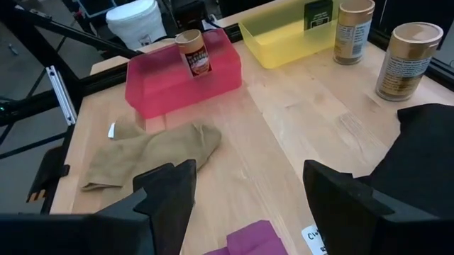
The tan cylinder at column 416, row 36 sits 37 centimetres from the gripper's fingertips.
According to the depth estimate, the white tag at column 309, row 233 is 29 centimetres from the camera.
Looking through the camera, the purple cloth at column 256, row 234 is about 28 centimetres away.
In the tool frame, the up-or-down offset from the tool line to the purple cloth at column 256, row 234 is 17 centimetres down.
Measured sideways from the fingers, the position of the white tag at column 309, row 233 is 9 centimetres to the right.
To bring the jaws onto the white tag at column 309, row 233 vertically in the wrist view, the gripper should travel 17 centimetres down.
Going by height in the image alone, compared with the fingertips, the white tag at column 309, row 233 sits lower.
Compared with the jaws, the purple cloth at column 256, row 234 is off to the right.
